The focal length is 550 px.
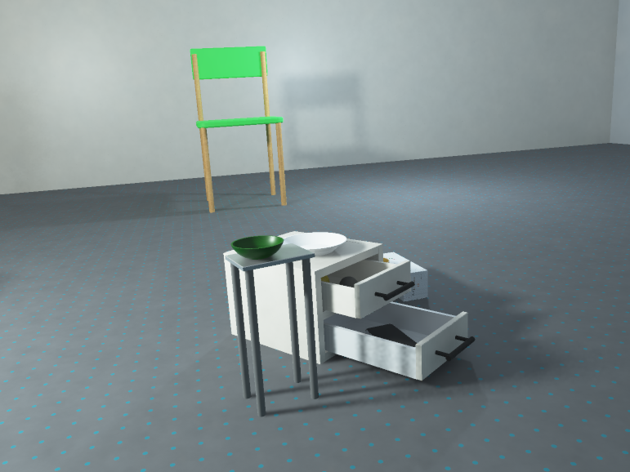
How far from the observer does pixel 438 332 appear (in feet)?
3.373

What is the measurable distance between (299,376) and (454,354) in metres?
0.295

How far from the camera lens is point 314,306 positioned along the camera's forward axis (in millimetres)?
1098

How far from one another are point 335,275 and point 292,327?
0.314 metres

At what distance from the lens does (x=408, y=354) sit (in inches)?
39.59

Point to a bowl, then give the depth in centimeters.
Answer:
(257, 243), 96.5 centimeters

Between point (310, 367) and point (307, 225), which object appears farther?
point (307, 225)

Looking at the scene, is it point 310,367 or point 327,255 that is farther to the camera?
point 327,255

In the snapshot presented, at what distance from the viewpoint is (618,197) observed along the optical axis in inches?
102.73

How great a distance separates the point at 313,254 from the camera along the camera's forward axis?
932 mm

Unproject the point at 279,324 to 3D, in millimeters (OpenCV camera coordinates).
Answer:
(-76, 191, 1178)

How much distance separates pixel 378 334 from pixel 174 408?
1.464 ft

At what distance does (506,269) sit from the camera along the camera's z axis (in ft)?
5.400

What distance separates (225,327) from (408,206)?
5.127ft

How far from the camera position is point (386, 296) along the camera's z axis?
1.061 meters

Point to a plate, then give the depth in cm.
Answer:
(316, 242), 127.3 cm

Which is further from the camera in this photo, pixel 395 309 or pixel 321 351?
pixel 395 309

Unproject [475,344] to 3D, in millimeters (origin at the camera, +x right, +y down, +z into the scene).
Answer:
(344, 231, 1171)

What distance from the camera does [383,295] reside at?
107.4cm
